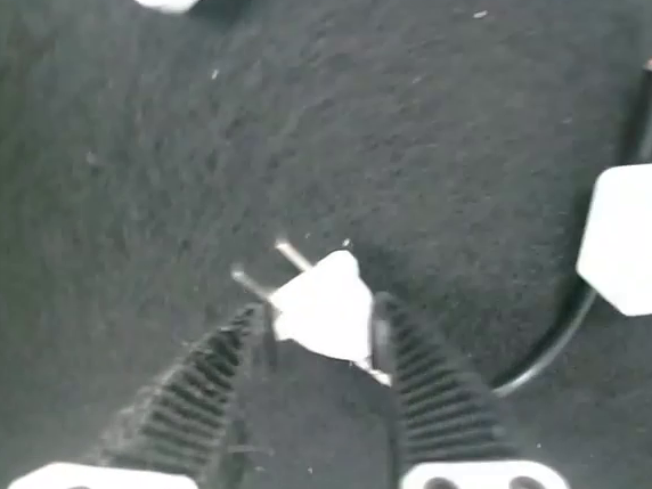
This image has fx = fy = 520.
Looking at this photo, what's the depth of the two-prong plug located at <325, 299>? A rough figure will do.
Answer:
approx. 128 millimetres
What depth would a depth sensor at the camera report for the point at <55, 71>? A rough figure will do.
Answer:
approx. 121 millimetres
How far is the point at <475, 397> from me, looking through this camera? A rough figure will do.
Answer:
approx. 94 millimetres
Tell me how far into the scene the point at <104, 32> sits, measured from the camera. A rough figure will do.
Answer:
approx. 118 millimetres
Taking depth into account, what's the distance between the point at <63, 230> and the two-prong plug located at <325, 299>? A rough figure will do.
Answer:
approx. 70 millimetres
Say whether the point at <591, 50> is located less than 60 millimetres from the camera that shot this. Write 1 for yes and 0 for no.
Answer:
0
